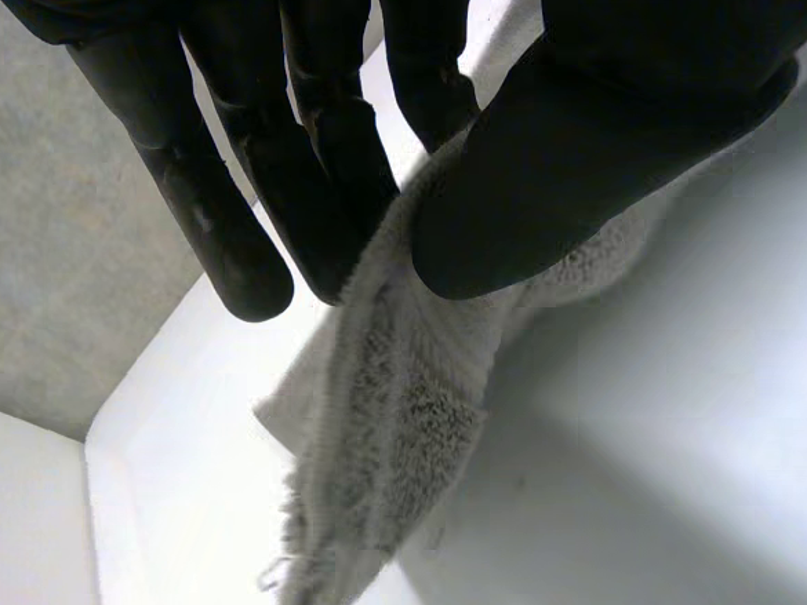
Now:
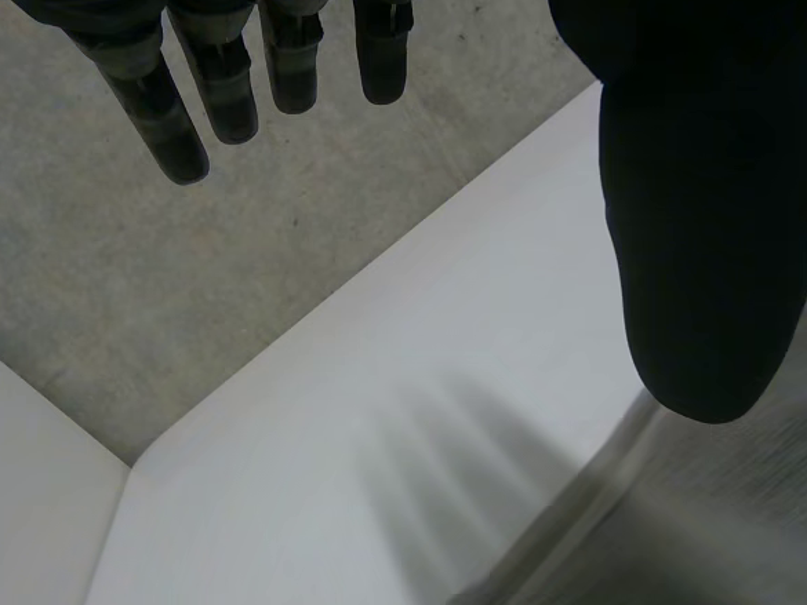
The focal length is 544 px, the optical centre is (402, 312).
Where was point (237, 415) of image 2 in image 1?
[177, 367]
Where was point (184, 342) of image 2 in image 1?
[98, 316]
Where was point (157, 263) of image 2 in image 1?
[49, 247]
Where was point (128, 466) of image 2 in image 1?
[80, 441]
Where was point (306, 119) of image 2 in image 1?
hidden
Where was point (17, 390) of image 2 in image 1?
out of view
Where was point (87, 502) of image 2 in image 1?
[58, 480]
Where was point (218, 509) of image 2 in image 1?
[192, 445]
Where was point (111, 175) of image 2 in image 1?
out of view
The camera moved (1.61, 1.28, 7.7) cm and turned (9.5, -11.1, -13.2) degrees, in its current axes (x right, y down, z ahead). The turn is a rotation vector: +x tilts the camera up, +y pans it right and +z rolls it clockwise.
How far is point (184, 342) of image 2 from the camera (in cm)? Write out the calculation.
Same point in image 1: (98, 316)
Lens distortion: small
With the camera's turn undone = (98, 316) rotated by (-9.5, 11.1, 13.2) degrees = (219, 349)
Parallax in x = 219 − 184 = 35 px
Pixels from centre = 219 − 402 = -183 px
Depth = (focal length × move right − pixels from centre × move ahead) ÷ parallax = (544 × 1.61 − (-183) × 7.7) ÷ 35 = (875.84 − (-1409.1)) ÷ 35 = 2284.94 ÷ 35 = 65.3 cm
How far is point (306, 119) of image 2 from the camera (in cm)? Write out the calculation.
Same point in image 1: hidden, so can't triangulate
Depth by eye ≈ 64.3 cm
